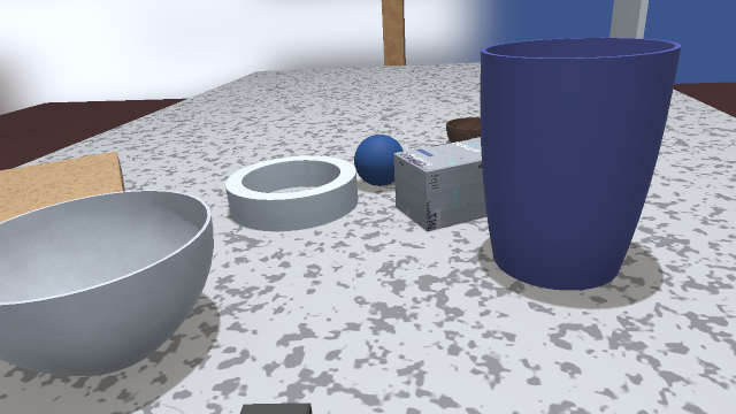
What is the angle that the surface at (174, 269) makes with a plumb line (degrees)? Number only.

3

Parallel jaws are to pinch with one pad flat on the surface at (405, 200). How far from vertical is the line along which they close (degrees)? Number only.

90

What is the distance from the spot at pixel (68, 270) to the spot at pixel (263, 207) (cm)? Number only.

12.3

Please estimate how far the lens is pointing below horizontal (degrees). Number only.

23

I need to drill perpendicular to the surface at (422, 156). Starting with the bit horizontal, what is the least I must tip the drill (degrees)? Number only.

90

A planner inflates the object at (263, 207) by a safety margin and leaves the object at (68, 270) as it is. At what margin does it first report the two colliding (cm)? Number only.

7.6

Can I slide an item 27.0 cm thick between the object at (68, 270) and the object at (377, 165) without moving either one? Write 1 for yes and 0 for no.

0

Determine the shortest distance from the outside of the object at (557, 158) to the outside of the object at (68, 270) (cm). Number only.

14.1

